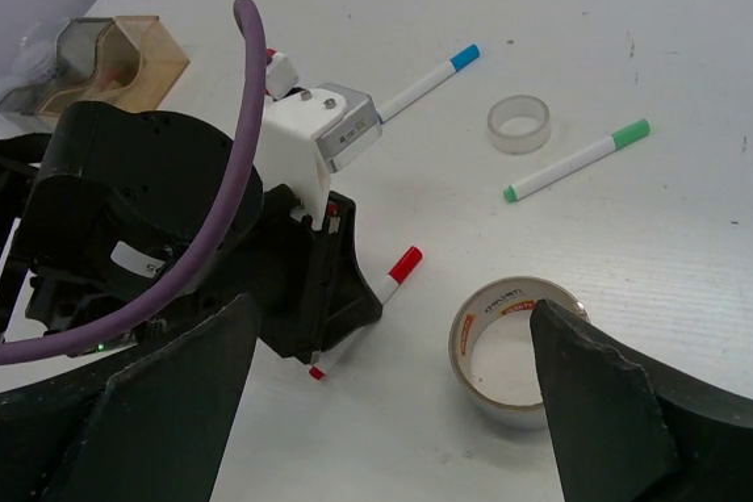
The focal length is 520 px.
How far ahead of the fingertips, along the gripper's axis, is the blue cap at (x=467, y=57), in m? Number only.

0.378

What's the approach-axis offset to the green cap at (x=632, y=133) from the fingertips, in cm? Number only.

24.3

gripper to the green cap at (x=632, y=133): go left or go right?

right

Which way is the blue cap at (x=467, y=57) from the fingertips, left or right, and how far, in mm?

right 55

